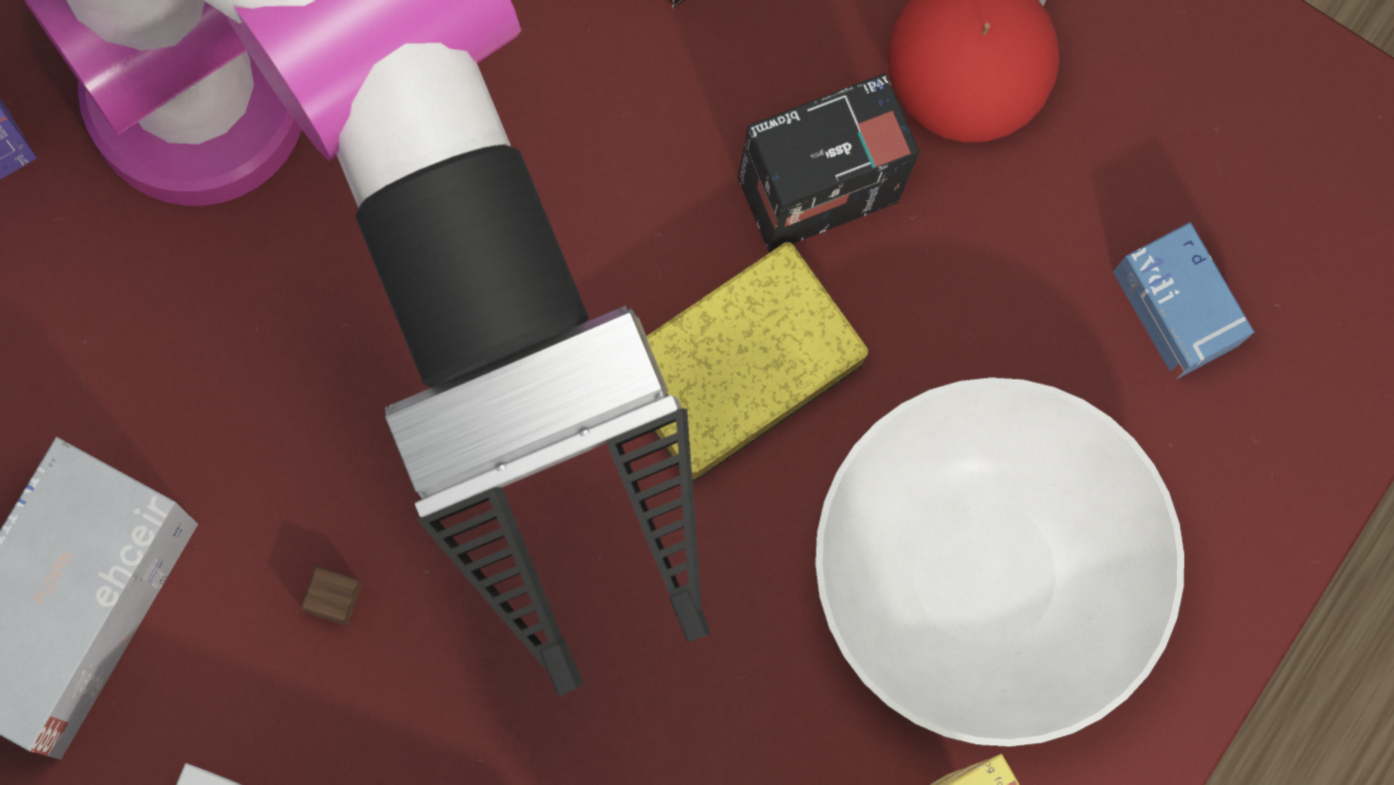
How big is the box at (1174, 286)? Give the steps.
Real span ≈ 6.3 cm
Edge pixels: (1150, 243), (1215, 357)
Span in the image = √((1215 - 1150)² + (357 - 243)²) = 131 px
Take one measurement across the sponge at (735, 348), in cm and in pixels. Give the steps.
Real span ≈ 7.0 cm
Edge pixels: (701, 298), (783, 419)
Span in the image = √((783 - 701)² + (419 - 298)²) = 146 px
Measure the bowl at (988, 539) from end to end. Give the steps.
Real span ≈ 17.0 cm
Edge pixels: (917, 396), (1083, 728)
Span in the image = √((1083 - 917)² + (728 - 396)²) = 371 px
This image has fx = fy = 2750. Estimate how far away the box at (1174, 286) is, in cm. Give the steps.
Distance = focal length · real span / span in the image = 2750 · 6.3 / 131 = 132.3 cm
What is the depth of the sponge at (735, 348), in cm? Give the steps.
Distance = focal length · real span / span in the image = 2750 · 7.0 / 146 = 131.8 cm
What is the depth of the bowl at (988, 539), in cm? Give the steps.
Distance = focal length · real span / span in the image = 2750 · 17.0 / 371 = 126.0 cm
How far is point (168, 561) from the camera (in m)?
1.291
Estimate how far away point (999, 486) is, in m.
1.324
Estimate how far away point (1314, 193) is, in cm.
136.3
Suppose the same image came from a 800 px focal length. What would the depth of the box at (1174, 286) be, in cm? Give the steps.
Distance = focal length · real span / span in the image = 800 · 6.3 / 131 = 38.5 cm
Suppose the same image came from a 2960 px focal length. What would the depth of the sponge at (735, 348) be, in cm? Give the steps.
Distance = focal length · real span / span in the image = 2960 · 7.0 / 146 = 141.9 cm
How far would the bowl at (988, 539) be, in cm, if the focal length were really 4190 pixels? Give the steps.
Distance = focal length · real span / span in the image = 4190 · 17.0 / 371 = 192.0 cm
